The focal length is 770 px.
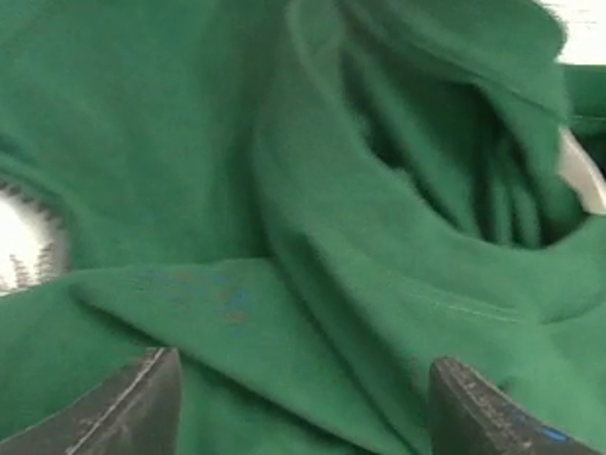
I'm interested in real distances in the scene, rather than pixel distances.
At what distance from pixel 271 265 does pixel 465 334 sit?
6.1cm

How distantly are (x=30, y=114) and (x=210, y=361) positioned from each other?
81mm

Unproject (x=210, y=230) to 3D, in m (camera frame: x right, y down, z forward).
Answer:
(-0.028, 0.001, 0.232)

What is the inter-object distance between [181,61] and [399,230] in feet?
0.280

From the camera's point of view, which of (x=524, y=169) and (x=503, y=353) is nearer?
(x=503, y=353)

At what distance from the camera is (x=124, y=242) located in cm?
21.6

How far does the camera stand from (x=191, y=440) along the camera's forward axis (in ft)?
0.693

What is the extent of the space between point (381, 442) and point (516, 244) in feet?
0.293

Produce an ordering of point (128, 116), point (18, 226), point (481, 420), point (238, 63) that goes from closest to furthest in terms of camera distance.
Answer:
point (481, 420)
point (18, 226)
point (128, 116)
point (238, 63)

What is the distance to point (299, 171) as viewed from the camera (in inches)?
8.61

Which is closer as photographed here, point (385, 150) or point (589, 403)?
point (589, 403)

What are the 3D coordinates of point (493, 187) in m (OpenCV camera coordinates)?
(0.065, -0.014, 0.265)

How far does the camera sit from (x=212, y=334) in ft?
0.686

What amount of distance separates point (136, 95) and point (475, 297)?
0.375ft

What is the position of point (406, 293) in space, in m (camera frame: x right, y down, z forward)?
(0.029, 0.018, 0.210)

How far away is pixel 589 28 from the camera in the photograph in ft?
1.242

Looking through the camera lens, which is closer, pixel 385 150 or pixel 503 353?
pixel 503 353

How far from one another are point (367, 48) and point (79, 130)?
0.338ft

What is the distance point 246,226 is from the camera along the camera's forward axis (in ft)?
0.783

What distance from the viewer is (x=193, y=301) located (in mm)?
209

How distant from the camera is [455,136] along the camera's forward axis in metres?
0.270

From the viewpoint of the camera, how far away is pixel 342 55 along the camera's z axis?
260mm

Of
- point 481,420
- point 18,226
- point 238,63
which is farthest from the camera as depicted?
point 238,63
